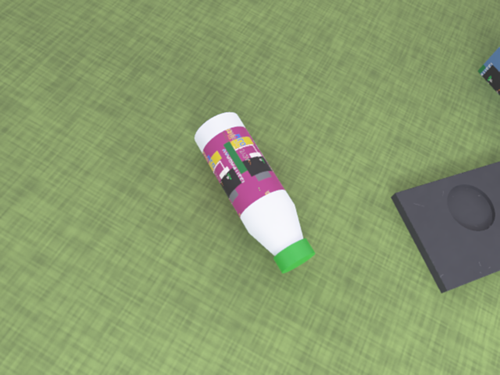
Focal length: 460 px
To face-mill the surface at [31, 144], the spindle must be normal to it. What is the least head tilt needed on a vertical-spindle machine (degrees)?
0
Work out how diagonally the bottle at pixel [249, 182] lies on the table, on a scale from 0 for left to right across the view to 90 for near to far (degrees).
60
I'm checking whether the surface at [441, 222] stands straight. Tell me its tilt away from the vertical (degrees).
90
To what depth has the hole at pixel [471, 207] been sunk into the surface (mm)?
4
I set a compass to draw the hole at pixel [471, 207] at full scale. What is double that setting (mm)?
46
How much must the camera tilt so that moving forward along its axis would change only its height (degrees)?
28
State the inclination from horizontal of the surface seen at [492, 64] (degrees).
90
